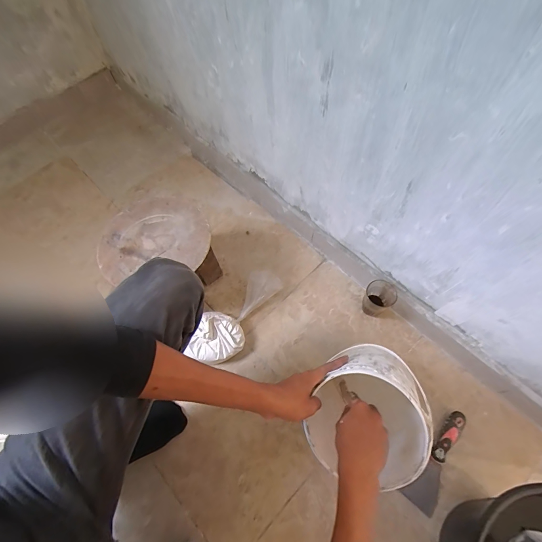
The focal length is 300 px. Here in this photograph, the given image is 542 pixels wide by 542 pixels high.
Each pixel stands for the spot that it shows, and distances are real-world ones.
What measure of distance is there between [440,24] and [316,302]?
549 mm

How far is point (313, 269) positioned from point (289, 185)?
8.64 inches

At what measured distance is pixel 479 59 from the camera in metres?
0.318

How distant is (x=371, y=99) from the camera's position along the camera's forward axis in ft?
1.440

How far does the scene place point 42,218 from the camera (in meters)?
0.916

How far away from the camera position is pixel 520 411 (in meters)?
0.620

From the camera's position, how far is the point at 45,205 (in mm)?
940

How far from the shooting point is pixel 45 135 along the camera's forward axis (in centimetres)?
105.4

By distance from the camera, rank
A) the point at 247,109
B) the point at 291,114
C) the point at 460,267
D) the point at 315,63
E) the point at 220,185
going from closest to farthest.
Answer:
1. the point at 315,63
2. the point at 460,267
3. the point at 291,114
4. the point at 247,109
5. the point at 220,185

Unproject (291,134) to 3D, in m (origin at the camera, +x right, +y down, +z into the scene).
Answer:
(0.041, -0.278, 0.614)

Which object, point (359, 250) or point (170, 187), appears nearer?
point (359, 250)

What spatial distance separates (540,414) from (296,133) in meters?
0.741

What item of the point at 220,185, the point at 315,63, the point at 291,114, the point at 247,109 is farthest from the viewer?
the point at 220,185

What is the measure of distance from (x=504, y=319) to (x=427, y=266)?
15.2 centimetres

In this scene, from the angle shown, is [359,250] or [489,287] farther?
[359,250]

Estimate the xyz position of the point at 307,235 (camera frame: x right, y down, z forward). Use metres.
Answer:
(0.097, -0.095, 0.809)

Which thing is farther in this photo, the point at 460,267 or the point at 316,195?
the point at 316,195

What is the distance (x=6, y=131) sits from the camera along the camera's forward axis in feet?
3.298

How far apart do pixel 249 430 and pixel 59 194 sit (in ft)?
2.974

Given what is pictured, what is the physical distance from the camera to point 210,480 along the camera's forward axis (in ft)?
1.918

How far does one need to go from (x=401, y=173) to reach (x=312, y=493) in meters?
0.603

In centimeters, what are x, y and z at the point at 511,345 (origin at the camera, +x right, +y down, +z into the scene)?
(43.9, 13.7, 55.0)

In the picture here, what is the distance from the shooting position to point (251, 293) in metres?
0.734
